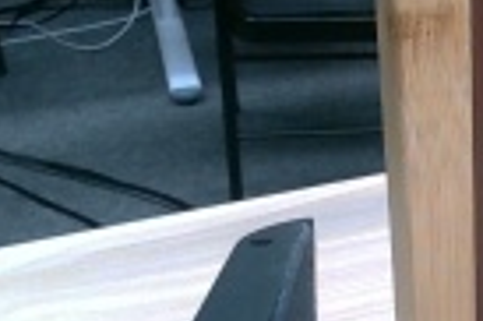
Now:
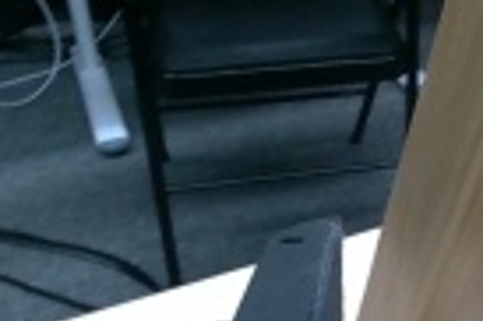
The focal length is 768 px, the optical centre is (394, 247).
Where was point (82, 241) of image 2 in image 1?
[151, 184]
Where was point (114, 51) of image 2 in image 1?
[193, 2]
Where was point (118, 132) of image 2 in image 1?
[191, 81]
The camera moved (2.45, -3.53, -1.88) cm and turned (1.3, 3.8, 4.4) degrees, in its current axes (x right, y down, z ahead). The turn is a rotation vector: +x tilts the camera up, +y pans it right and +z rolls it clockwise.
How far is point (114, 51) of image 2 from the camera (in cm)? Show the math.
Same point in image 1: (193, 2)
Lens distortion: small
With the camera's turn undone = (193, 2) rotated by (-1.3, -3.8, -4.4) degrees = (121, 35)
Shift in y = 35 - 51 = -16 px
Pixels from centre = 35 - 247 = -212 px
Depth = (focal length · move down - pixels from centre · move ahead) / shift = (768 · (-3.53) - (-212) · (-1.88)) / (-16) = (-2711.04 - 398.56) / (-16) = -3109.6 / (-16) = 194.3 cm
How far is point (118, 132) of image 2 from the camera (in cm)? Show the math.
Same point in image 1: (191, 81)
Lens distortion: small
With the camera's turn undone = (191, 81) rotated by (-1.3, -3.8, -4.4) degrees = (125, 114)
Shift in y = 114 - 132 = -18 px
Pixels from centre = 114 - 247 = -133 px
Depth = (focal length · move down - pixels from centre · move ahead) / shift = (768 · (-3.53) - (-133) · (-1.88)) / (-18) = (-2711.04 - 250.04) / (-18) = -2961.08 / (-18) = 164.5 cm
